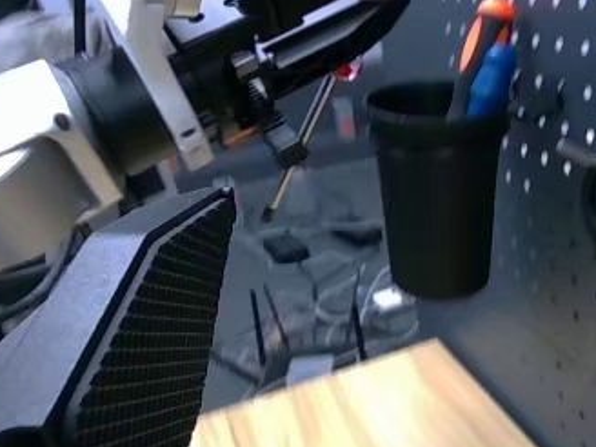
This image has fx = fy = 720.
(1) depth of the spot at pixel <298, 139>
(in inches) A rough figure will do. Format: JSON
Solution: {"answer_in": 11}
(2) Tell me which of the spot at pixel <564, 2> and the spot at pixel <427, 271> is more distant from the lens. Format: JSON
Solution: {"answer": "spot at pixel <427, 271>"}
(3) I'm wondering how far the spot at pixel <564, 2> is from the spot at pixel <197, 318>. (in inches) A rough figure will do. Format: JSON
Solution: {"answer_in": 12}
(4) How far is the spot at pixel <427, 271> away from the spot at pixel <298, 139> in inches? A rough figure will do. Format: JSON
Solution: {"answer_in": 6}
